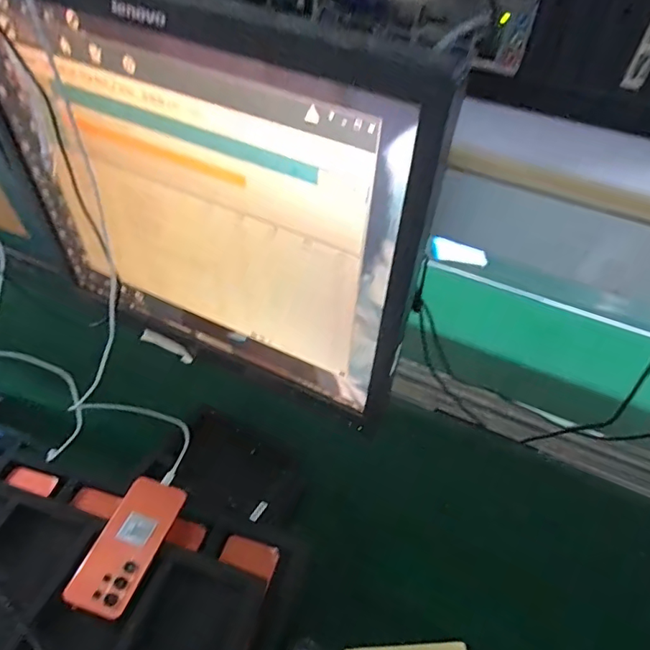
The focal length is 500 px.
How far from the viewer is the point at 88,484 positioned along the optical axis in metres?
0.744

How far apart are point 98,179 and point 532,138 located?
0.325 metres

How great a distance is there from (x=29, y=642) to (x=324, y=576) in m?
0.363

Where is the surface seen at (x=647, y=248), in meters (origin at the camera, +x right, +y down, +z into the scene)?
(0.199, -0.045, 0.310)

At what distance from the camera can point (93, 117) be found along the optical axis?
0.378 metres

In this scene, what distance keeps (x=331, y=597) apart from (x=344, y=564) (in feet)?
0.153

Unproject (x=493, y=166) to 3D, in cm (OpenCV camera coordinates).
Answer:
(11.1, -10.1, 33.7)

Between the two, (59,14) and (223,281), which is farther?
(223,281)

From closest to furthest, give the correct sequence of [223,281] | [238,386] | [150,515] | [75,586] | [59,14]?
[59,14]
[223,281]
[75,586]
[150,515]
[238,386]

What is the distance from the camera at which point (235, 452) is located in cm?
82.4

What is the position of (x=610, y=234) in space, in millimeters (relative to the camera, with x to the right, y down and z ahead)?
(179, -55, 317)

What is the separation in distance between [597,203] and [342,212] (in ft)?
0.524

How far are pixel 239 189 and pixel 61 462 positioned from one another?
602mm

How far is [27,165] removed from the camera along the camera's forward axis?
0.454m

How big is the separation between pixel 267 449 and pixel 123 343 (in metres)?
0.311

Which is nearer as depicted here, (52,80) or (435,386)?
(52,80)

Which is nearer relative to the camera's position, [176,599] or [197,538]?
[176,599]

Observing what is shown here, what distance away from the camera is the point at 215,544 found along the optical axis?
0.679m

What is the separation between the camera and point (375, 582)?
70.7 centimetres

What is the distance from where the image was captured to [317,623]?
0.657 m

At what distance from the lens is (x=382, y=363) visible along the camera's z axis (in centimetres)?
39.9

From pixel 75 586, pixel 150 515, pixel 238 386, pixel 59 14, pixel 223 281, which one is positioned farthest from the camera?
pixel 238 386

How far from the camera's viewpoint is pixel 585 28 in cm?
34.2
